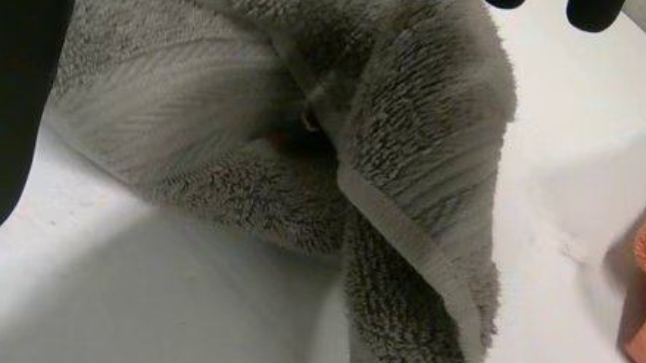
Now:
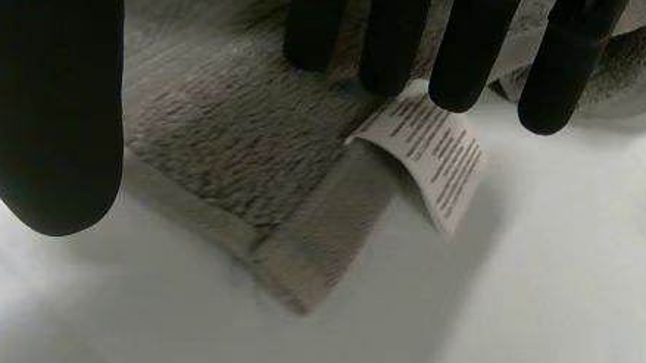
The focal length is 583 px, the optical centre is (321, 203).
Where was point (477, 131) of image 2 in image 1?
hidden
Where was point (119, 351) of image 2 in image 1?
[202, 243]
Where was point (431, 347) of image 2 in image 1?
hidden
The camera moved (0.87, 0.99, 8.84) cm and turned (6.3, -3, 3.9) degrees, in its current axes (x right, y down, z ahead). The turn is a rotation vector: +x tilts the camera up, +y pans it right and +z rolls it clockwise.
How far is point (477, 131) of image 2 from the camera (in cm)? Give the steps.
In image 1: hidden, so can't triangulate
Depth by eye ≈ 20.7 cm
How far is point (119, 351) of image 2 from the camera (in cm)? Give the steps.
In image 1: (202, 243)
Lens distortion: small
Without the rotation = (202, 243) rotated by (-6.3, 3, -3.9) degrees = (237, 315)
Shift in x = 237 - 119 = 118 px
Pixels from centre = 237 - 321 = -84 px
Depth = (focal length × move right - pixels from centre × move ahead) / shift = (583 × 0.87 - (-84) × 8.84) / 118 = (507.21 - (-742.56)) / 118 = 1249.77 / 118 = 10.6 cm
